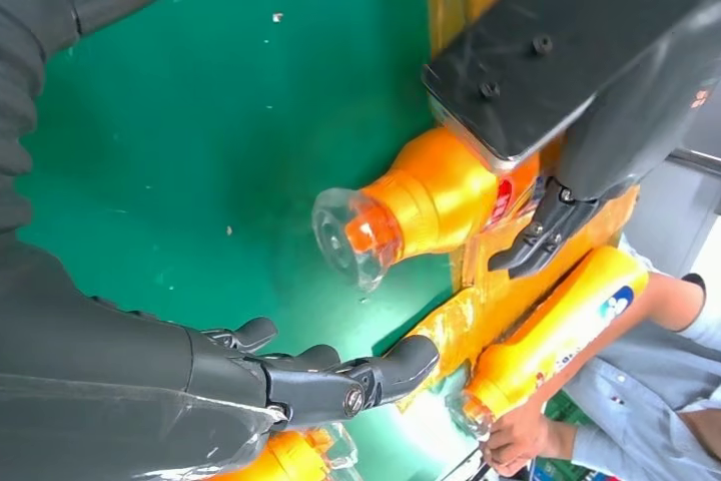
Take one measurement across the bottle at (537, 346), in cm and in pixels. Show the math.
Real size ≈ 27.6 cm
Endpoints: (457, 421), (632, 258)
Size in the image = sqrt((632 - 457)^2 + (421 - 258)^2) = 239 px
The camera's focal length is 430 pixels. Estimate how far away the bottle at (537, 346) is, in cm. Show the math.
Depth = focal length * real size / size in the image = 430 * 27.6 / 239 = 49.7 cm
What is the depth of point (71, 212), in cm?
19.5
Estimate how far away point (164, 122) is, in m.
0.199
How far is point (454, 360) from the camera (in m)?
0.470
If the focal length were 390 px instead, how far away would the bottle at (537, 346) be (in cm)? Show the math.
Depth = focal length * real size / size in the image = 390 * 27.6 / 239 = 45.0 cm
